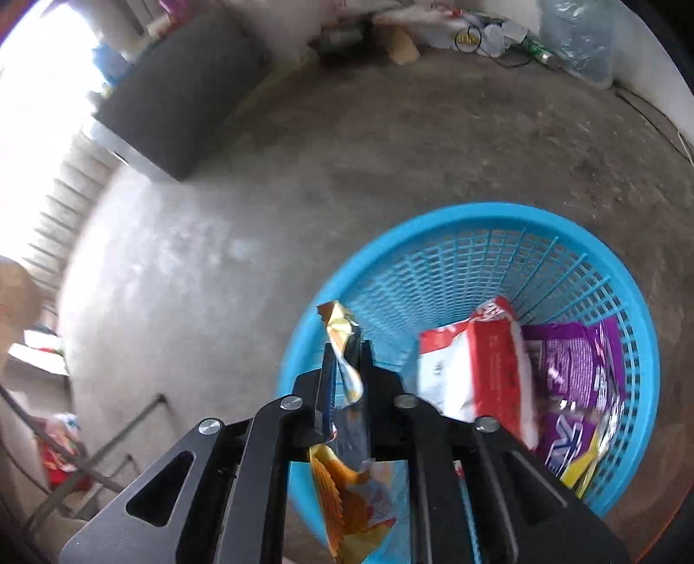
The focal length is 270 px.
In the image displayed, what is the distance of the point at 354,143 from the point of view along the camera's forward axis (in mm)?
484

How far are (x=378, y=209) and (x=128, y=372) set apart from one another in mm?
810

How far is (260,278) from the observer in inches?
18.50

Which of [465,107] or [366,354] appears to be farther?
[465,107]

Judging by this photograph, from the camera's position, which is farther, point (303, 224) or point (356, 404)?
point (303, 224)

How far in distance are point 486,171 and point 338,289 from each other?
37.5 cm

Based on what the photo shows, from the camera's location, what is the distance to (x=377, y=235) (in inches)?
16.13

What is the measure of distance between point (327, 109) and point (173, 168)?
50.5 centimetres

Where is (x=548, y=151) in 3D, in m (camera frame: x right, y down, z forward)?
(0.374, -0.250, 0.336)

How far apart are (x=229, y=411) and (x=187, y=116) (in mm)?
827

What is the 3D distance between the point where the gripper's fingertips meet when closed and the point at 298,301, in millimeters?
308

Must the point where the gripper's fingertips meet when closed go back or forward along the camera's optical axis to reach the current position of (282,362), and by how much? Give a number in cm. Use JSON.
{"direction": "forward", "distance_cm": 28.0}

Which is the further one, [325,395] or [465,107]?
[465,107]

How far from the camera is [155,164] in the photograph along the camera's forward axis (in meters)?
0.591

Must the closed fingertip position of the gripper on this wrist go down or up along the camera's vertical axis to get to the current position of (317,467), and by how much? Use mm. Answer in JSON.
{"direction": "down", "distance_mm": 19}

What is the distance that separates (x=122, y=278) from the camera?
71.8cm

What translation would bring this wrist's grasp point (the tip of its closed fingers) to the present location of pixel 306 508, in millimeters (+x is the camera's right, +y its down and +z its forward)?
(-26, 108, 1)

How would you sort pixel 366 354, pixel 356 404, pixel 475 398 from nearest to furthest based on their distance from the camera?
1. pixel 356 404
2. pixel 366 354
3. pixel 475 398

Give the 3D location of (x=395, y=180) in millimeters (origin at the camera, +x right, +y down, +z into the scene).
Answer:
(89, -183, 426)

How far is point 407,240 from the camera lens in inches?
6.23

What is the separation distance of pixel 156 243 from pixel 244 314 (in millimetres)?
473

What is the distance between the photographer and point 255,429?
6.7cm

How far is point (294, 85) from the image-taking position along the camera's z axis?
653mm

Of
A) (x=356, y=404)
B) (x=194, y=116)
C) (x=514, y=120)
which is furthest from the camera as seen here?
(x=194, y=116)

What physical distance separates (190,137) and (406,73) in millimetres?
666

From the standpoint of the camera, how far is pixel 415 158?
0.425 m

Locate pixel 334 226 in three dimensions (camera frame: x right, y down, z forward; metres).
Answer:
(-0.015, -0.103, 0.443)
